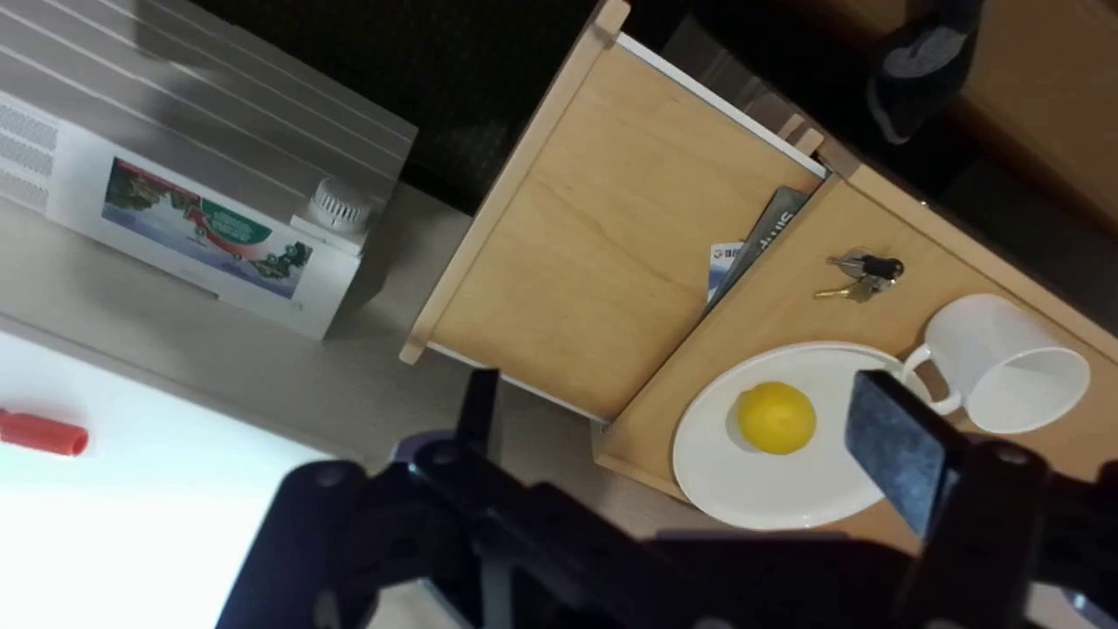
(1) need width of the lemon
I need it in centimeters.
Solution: 7.7 cm
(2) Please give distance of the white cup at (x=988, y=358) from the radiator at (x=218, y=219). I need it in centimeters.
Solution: 74.9 cm
